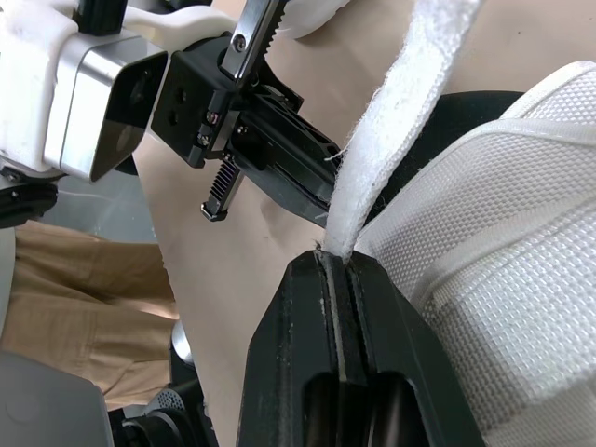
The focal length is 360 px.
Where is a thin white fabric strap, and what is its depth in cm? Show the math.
Position in the image: (398, 112)
Edges: (368, 108), (418, 132)
Apparent size = sqrt((418 - 368)**2 + (132 - 108)**2) = 55 px
Real size ~ 1.2 cm
Distance from the camera = focal length * real size / apparent size = 360 * 1.2 / 55 = 7.9 cm
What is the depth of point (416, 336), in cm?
6.2
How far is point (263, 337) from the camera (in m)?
0.064
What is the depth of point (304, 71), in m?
0.232
